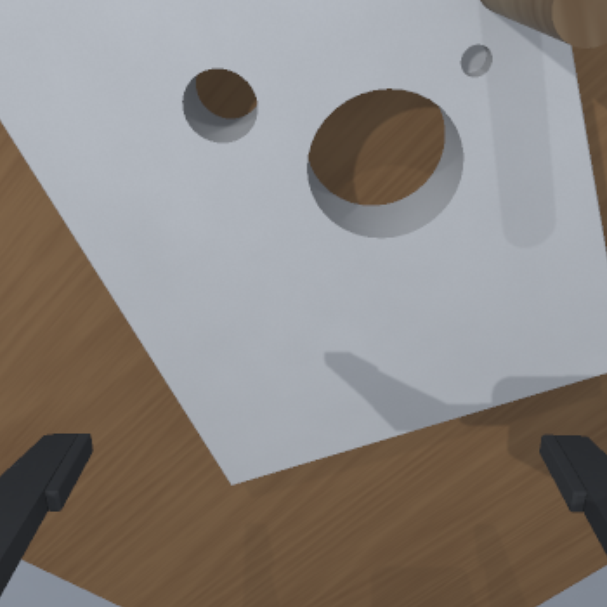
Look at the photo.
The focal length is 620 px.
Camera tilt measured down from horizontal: 58°
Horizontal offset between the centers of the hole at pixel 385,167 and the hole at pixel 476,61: 4 cm
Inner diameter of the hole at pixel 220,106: 2 cm
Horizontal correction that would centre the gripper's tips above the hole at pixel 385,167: 3 cm
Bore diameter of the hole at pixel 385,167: 5 cm
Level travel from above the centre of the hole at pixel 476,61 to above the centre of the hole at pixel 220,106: 7 cm
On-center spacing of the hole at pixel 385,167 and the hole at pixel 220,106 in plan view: 5 cm
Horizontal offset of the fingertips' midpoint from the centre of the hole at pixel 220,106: 5 cm
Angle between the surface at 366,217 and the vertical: 0°
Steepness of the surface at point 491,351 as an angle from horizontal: 0°
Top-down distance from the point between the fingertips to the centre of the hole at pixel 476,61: 7 cm
